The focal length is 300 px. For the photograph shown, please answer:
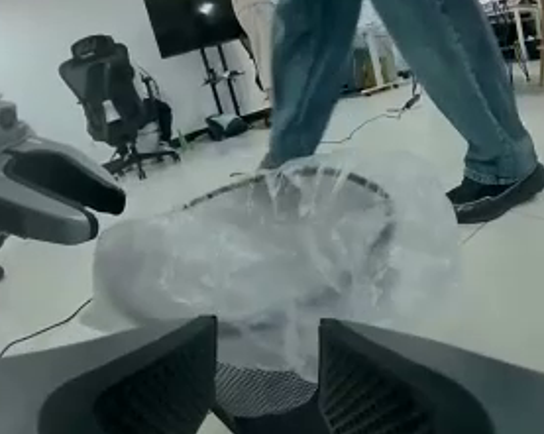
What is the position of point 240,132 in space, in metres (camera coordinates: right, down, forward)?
(-0.327, -0.873, 2.974)

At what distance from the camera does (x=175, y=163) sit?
2.330 meters

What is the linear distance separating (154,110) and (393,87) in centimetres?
260.7

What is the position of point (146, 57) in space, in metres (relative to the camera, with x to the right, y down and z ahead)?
(-1.403, -1.740, 2.850)

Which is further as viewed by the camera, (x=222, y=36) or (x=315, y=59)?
(x=222, y=36)

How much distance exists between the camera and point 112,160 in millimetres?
3053

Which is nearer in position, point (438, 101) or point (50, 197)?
point (50, 197)

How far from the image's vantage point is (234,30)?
9.281ft

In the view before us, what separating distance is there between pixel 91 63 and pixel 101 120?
15.11 inches

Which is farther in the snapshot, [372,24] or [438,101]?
[372,24]

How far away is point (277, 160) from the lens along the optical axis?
0.849m

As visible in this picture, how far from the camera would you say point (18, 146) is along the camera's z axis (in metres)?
0.193

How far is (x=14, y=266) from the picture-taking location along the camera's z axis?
1092 millimetres

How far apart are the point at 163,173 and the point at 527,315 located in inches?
84.33

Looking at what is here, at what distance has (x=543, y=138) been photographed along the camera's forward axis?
0.800m

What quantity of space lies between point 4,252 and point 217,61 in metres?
2.799

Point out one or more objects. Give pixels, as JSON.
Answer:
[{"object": "bagged basket", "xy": [270, 242]}]

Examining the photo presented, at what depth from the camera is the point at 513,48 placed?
305.6 centimetres
